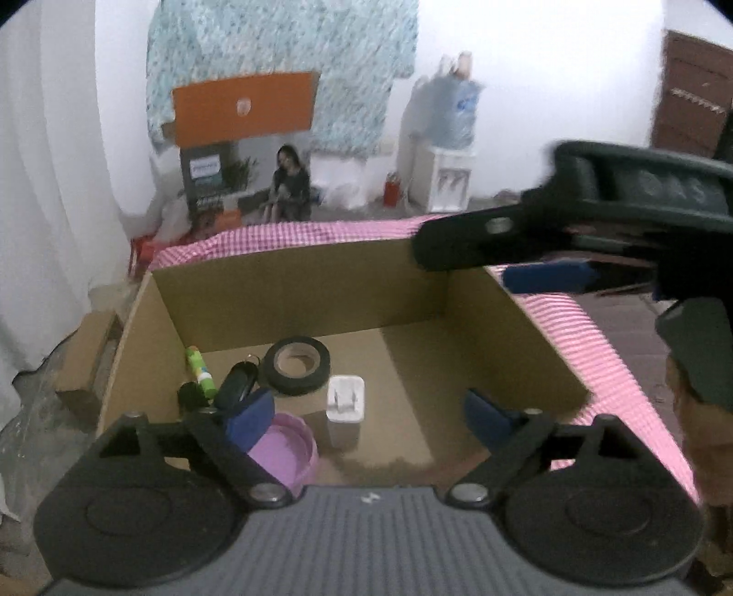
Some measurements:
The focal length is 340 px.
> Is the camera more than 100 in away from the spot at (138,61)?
No.
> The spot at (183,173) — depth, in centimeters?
94.0 cm.
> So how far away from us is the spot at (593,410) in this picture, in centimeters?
32.0 cm.
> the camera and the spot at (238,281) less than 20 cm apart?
No.
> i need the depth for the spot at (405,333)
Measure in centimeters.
39.9 cm.
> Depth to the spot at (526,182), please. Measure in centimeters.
209.4 cm.
